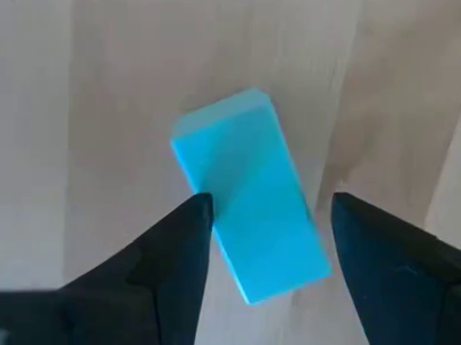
Camera view: the turquoise block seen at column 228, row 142 left or right of the gripper?
A. right
B. left
B
In the wrist cam, what up/down offset separates the end effector's pointing axis from the turquoise block?
A. up 22 millimeters
B. down 22 millimeters
A
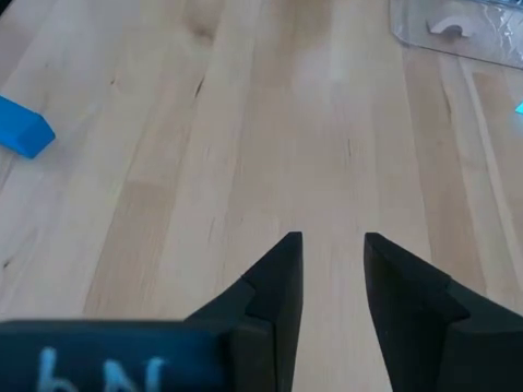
Camera view: the blue block seen at column 7, row 123 left or right of the gripper?
A. right
B. left
B
In the wrist cam, what up/down offset separates the end effector's pointing axis from the blue block seen at column 7, row 123?
up 9 millimeters
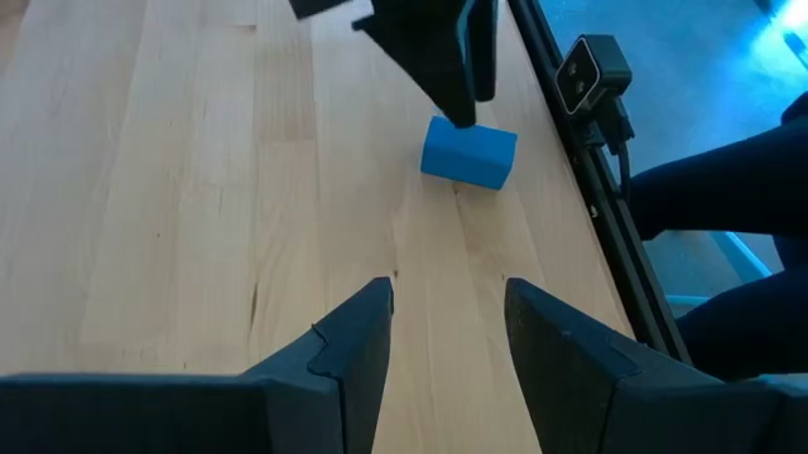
Camera view: the blue block left or right of the gripper?
A. left
B. right
B
In the wrist cam, what up/down offset separates the end effector's pointing axis from the black frame rail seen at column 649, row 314?
A. down 86 millimeters
B. up 86 millimeters
A
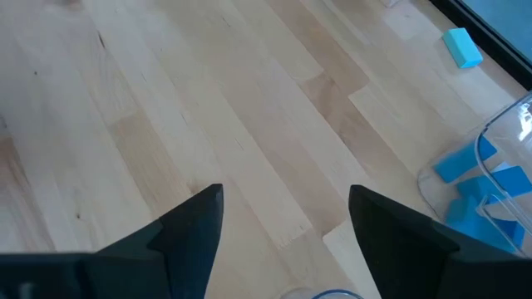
Camera view: the bright blue block seen at column 466, row 54 left or right of the gripper?
A. left
B. right
B
In the wrist cam, what up/down offset separates the end effector's pointing axis from the bright blue block seen at column 466, row 54?
A. up 50 millimeters
B. down 50 millimeters
A
